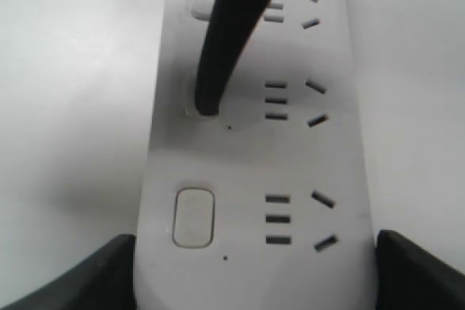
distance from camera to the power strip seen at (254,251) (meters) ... 0.11
